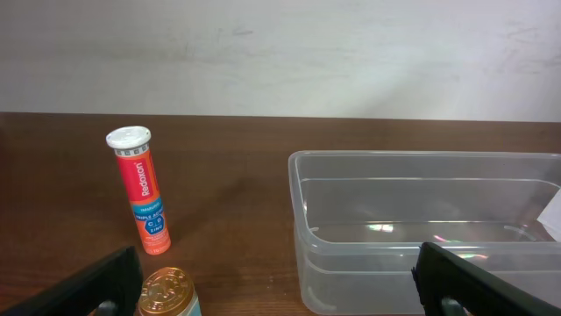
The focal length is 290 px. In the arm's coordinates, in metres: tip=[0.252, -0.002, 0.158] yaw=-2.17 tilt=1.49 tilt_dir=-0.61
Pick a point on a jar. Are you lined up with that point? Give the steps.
Jar: pixel (166, 294)
Where the gripper would land if it went straight down: below the picture
Error right in the picture ≈ -0.078 m
Error up in the picture ≈ 0.063 m
Picture right, in the arm's axes = (cos(yaw), sin(yaw)) = (cos(-2.17), sin(-2.17)) = (-0.564, -0.826)
Picture up, in the arm's axes = (-sin(yaw), cos(yaw)) = (0.826, -0.564)
Move = error right * picture right + error up * picture up = -0.078 * (-0.564, -0.826) + 0.063 * (0.826, -0.564) = (0.096, 0.029) m
Goal = tip + move = (0.252, -0.002) + (0.096, 0.029) = (0.348, 0.027) m
Length of the move = sqrt(0.096^2 + 0.029^2) = 0.100 m
Lined up (within 0.02 m)? 0.100 >= 0.02, so no
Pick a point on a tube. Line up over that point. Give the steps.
Tube: pixel (144, 197)
Where the gripper would land if it went straight down: below the picture
Error right in the picture ≈ -0.123 m
Error up in the picture ≈ 0.143 m
Picture right, in the arm's axes = (cos(yaw), sin(yaw)) = (cos(-2.17), sin(-2.17)) = (-0.564, -0.826)
Picture up, in the arm's axes = (-sin(yaw), cos(yaw)) = (0.826, -0.564)
Move = error right * picture right + error up * picture up = -0.123 * (-0.564, -0.826) + 0.143 * (0.826, -0.564) = (0.187, 0.021) m
Goal = tip + move = (0.252, -0.002) + (0.187, 0.021) = (0.439, 0.019) m
Length of the move = sqrt(0.187^2 + 0.021^2) = 0.188 m
Already lined up (within 0.02 m)? 0.188 >= 0.02, so no
